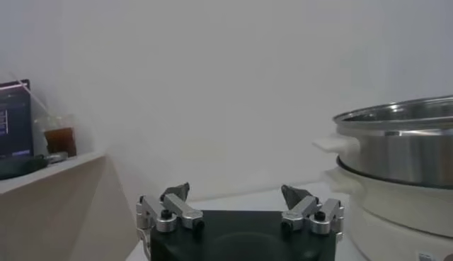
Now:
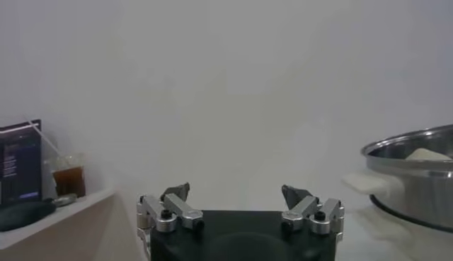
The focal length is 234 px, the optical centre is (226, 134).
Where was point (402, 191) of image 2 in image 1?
[358, 150]
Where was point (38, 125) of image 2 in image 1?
[27, 84]
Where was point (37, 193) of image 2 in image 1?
[28, 151]
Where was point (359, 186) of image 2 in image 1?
[325, 145]
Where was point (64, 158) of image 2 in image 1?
[54, 118]
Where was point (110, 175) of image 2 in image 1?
[101, 137]
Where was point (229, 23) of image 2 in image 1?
out of view
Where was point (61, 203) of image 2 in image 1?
[53, 160]
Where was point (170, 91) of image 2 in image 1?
[160, 57]
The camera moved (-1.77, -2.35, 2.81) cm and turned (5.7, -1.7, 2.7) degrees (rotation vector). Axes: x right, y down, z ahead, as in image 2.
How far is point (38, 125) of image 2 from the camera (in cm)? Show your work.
In image 1: (27, 84)
Lens distortion: small
Corrected for the turn = (27, 84) rotated by (-5.7, 1.7, -2.7) degrees = (40, 118)
Shift in y = 118 − 125 = -7 px, too small to triangulate
Estimated depth ≈ 69.7 cm
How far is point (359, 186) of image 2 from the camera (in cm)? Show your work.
In image 1: (325, 145)
Lens distortion: small
Corrected for the turn = (325, 145) rotated by (-5.7, 1.7, -2.7) degrees = (335, 164)
Shift in x = 335 − 359 = -24 px
Pixels from centre = 335 − 226 = 109 px
Depth = (focal length × move right − pixels from centre × move ahead) / shift = (234 × (-1.77) − 109 × 2.81) / (-24) = (-414.18 − 306.29) / (-24) = -720.47 / (-24) = 30.0 cm
